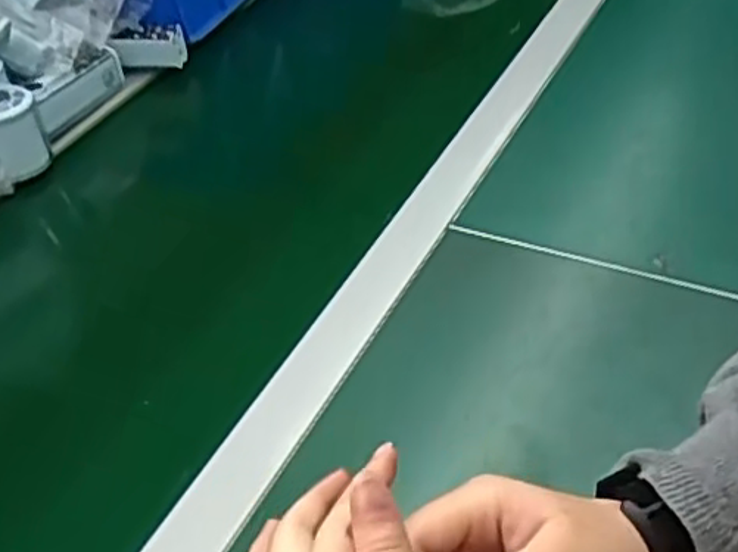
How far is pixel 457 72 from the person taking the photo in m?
1.08

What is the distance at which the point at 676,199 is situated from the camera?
0.84 m

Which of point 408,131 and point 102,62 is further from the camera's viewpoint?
point 408,131

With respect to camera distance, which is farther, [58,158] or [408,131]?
[408,131]

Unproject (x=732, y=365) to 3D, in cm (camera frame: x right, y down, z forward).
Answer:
(17.5, 4.4, 41.2)

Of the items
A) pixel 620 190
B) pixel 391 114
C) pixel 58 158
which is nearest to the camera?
pixel 58 158

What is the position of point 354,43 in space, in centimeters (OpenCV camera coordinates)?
(-1.6, -27.0, 103.0)

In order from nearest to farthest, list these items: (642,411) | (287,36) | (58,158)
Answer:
(642,411)
(58,158)
(287,36)

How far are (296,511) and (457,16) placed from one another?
2.403 feet

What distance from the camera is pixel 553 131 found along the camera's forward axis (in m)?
0.74

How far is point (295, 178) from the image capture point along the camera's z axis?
124.0 centimetres

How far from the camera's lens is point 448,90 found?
1.11 meters

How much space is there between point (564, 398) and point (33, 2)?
0.57m

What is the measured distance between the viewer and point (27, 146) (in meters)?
0.71

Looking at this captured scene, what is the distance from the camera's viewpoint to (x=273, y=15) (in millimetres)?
946

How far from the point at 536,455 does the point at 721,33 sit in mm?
496

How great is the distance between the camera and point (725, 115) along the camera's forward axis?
808 millimetres

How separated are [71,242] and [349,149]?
46.8 centimetres

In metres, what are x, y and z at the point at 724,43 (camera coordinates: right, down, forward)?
(0.325, -0.214, 0.778)

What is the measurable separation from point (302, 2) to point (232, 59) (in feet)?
0.42

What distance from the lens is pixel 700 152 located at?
2.728 feet

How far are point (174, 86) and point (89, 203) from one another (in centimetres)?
13.6

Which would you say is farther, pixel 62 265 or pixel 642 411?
pixel 62 265
